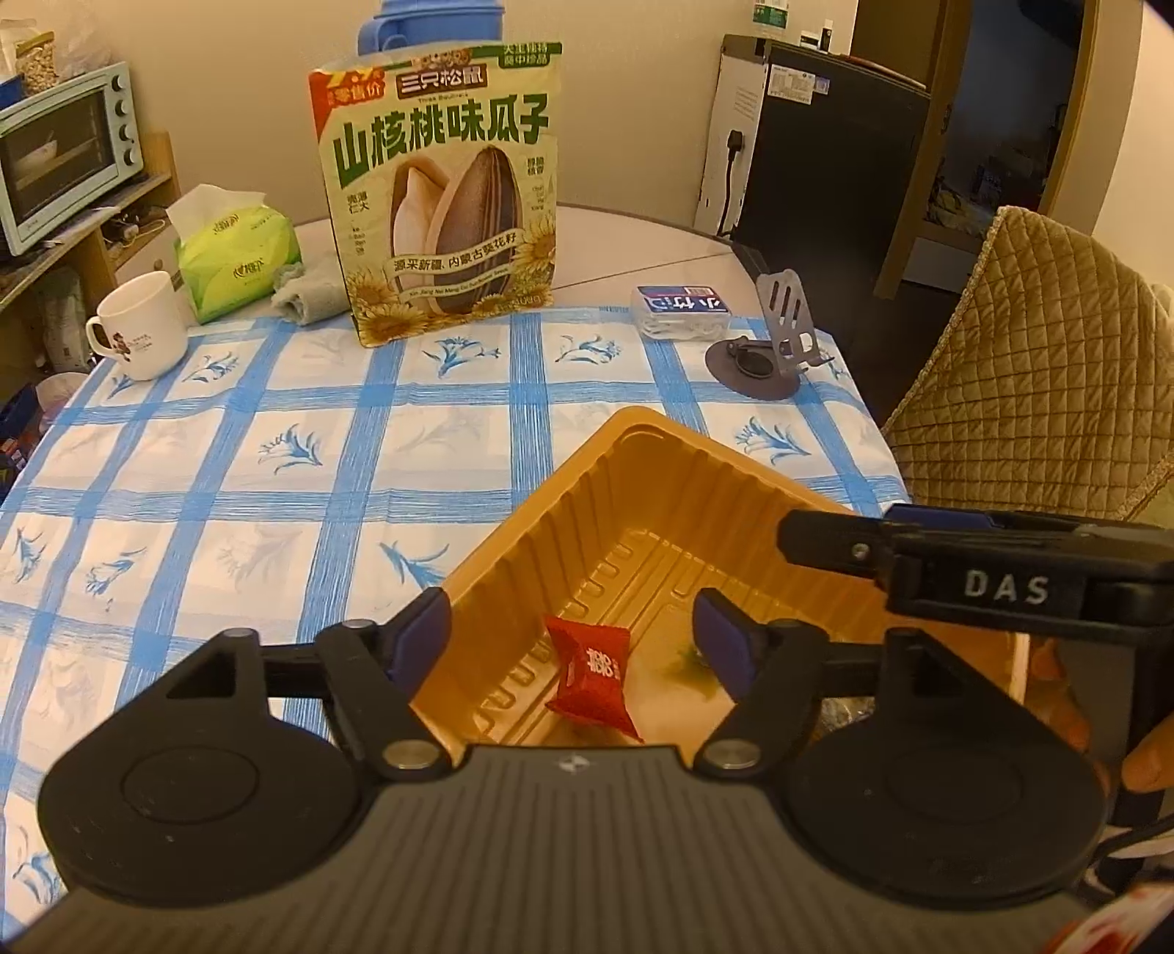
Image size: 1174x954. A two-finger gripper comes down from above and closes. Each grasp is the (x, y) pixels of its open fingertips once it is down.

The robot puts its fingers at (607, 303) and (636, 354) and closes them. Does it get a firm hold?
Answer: No

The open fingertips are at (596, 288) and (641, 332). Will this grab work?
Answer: No

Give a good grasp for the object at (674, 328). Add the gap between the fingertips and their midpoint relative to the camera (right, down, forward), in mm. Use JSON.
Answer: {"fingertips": [[624, 298], [655, 346]], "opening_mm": 88, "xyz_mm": [60, -133, 494]}

